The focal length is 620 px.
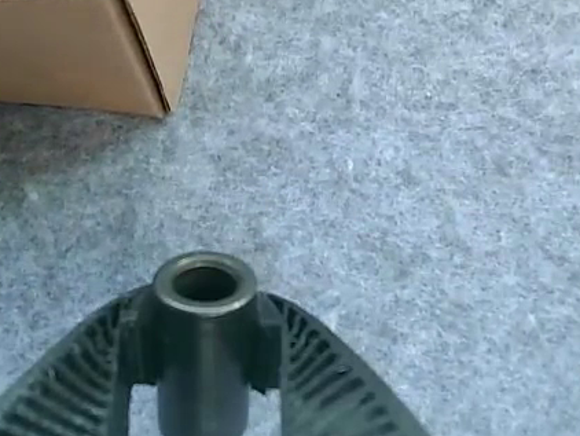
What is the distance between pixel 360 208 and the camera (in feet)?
0.568

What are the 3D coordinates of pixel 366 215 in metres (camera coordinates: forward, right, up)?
(0.173, 0.021, 0.001)

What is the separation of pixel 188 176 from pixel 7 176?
2.08 inches

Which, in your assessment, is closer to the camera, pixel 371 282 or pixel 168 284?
pixel 168 284

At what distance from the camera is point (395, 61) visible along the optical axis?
18.8cm

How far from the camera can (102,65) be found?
15.4cm

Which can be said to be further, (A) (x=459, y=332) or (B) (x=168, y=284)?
(A) (x=459, y=332)

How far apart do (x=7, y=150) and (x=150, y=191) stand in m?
0.045

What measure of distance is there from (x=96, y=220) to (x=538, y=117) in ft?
0.422

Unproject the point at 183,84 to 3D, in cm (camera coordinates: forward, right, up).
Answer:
(18.6, -3.2, 4.1)

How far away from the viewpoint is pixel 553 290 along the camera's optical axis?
0.167m

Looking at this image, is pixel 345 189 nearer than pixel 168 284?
No

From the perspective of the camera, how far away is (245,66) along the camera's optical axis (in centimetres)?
18.8

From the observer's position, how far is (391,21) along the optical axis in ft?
0.631

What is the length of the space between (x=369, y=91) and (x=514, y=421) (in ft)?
0.313

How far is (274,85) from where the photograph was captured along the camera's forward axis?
0.609ft

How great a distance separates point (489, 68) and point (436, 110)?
2.2 cm

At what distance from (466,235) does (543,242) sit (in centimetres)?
2.0

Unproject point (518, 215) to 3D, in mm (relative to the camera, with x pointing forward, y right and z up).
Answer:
(173, 61, 1)

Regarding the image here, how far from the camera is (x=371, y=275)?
6.60 inches

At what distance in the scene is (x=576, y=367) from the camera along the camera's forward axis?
0.529 ft
